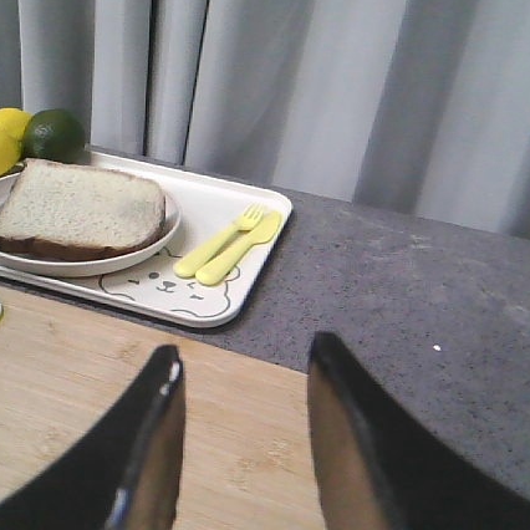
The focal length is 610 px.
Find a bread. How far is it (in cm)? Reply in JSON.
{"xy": [62, 212], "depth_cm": 53.3}
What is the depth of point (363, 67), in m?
0.680
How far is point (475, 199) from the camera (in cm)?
73.0
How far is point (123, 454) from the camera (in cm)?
7.6
